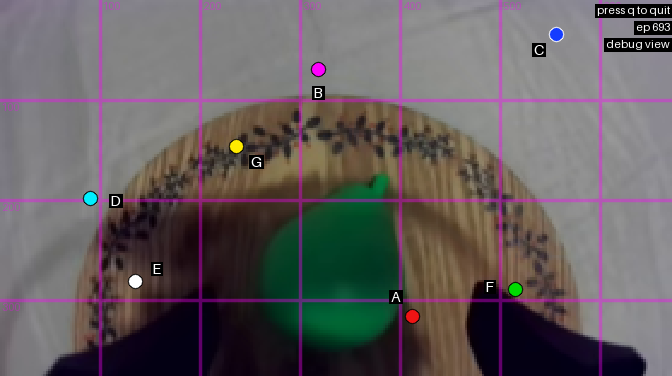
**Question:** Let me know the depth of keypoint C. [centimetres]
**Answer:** 26

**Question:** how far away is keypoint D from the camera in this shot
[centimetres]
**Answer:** 23

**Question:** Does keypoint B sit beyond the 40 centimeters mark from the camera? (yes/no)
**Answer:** No

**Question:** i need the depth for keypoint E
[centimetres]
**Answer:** 21

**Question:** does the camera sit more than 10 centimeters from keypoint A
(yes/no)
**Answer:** Yes

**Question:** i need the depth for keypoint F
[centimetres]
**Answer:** 21

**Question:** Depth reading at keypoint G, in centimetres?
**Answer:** 22

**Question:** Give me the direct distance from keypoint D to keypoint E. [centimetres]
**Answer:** 7

